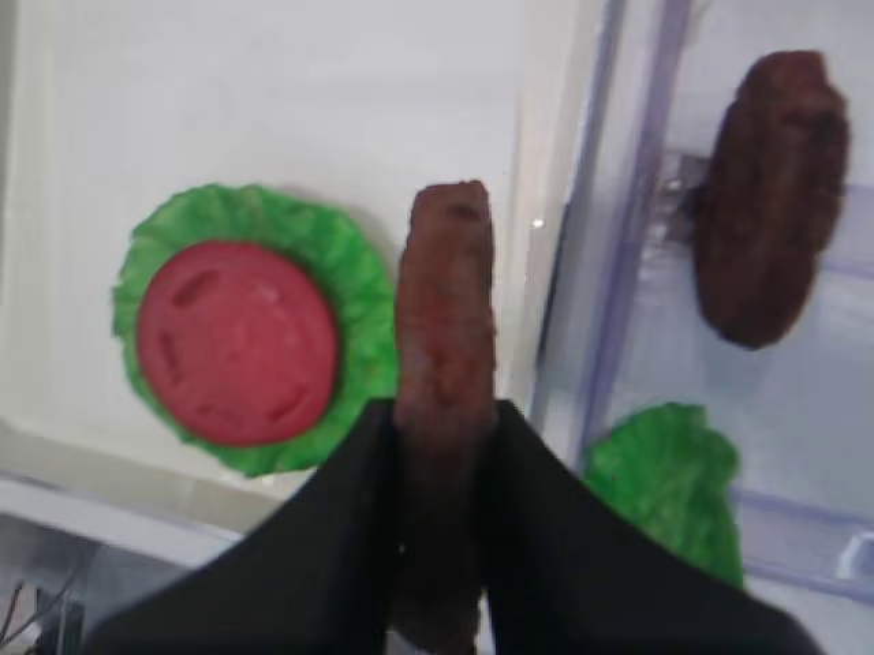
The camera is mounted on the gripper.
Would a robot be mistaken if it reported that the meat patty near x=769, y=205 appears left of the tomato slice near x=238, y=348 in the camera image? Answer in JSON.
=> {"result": "yes"}
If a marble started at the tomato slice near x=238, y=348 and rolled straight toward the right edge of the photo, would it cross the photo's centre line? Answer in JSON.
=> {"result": "yes"}
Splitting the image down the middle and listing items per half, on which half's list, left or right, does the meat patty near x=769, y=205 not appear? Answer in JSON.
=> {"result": "left"}
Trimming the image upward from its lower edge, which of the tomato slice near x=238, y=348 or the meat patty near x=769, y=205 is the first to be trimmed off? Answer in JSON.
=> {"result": "the tomato slice"}
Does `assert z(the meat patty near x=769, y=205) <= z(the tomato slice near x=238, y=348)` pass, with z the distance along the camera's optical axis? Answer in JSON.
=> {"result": "yes"}
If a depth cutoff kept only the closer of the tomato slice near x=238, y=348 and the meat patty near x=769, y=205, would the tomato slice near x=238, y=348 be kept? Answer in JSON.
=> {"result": "no"}
